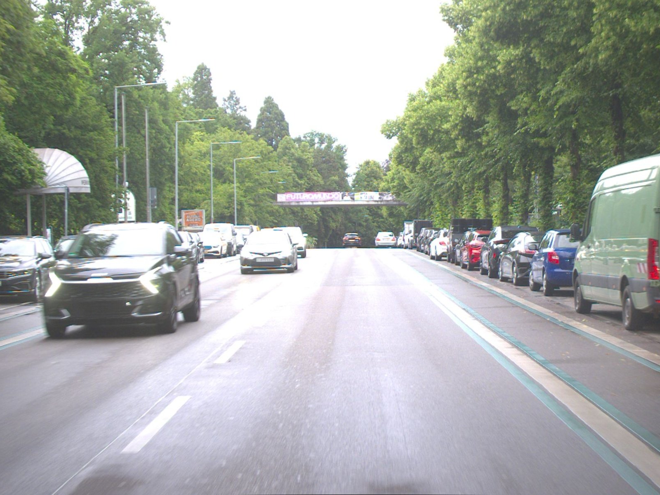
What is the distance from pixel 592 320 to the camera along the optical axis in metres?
23.7

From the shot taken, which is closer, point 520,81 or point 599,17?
point 599,17

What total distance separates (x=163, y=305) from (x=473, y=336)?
447 cm

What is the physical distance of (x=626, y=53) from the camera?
31.1m

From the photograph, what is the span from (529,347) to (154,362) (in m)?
4.95

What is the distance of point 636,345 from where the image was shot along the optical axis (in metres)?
18.8

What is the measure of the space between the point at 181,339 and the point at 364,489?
11623 mm

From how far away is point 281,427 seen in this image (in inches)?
425

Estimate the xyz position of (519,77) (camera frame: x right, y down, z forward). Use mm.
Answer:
(6574, -5846, 48771)

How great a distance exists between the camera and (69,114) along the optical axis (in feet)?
201

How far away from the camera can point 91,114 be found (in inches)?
2412

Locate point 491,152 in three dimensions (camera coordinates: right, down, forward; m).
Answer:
(8.17, -4.78, 71.32)

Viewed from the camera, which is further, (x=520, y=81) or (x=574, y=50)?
(x=520, y=81)

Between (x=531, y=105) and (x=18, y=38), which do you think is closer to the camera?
(x=18, y=38)

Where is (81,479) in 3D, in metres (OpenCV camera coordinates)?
(-1.52, 1.41, 8.69)

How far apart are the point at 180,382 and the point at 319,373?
5.28 feet

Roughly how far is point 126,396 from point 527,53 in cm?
3056

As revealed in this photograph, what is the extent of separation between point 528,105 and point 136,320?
35.7 meters

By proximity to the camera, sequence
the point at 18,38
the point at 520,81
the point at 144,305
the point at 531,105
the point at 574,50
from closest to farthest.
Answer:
the point at 144,305
the point at 18,38
the point at 574,50
the point at 520,81
the point at 531,105

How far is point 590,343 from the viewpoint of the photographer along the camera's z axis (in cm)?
1888

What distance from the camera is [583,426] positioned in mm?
11068

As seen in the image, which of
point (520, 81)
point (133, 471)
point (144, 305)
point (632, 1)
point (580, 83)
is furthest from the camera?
point (520, 81)

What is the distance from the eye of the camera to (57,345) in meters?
19.2
